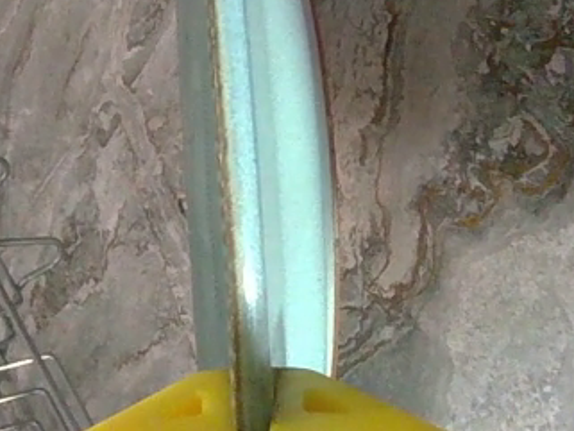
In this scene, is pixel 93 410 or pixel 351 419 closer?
pixel 351 419

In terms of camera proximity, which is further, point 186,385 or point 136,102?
point 136,102

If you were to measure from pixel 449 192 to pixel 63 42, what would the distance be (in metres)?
0.245

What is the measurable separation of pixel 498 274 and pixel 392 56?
7.1 centimetres

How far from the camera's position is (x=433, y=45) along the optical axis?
7.90 inches

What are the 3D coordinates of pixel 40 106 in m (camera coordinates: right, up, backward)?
(-0.143, 0.063, -0.394)

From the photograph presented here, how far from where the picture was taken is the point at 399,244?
8.67 inches

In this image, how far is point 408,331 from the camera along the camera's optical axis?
223mm

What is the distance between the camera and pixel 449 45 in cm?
19.7

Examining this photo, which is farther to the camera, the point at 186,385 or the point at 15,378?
the point at 15,378

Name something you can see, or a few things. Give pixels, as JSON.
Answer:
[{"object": "teal plate", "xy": [261, 145]}]

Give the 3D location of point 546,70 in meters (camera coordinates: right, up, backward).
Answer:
(0.066, 0.037, -0.178)

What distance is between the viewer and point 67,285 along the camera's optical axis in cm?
39.5

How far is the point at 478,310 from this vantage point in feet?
0.669

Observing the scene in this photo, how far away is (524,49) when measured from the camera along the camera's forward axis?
0.181 metres

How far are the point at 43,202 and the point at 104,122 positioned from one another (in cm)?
9.1

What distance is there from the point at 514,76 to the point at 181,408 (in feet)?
0.453

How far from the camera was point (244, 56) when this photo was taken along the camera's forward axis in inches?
2.90
